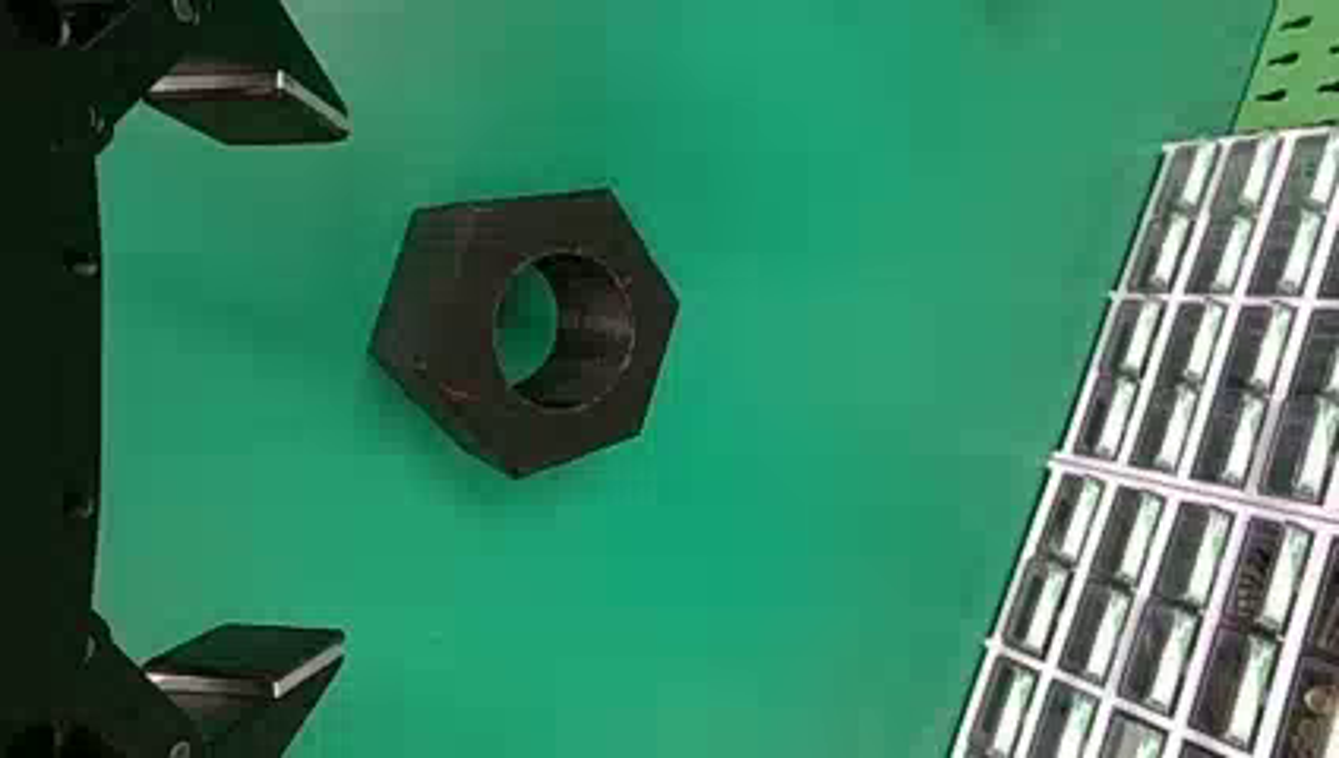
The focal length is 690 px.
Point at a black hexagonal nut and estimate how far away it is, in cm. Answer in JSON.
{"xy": [528, 424], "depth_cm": 21.2}
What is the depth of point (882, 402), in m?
0.425
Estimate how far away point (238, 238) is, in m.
0.202
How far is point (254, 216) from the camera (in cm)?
20.4
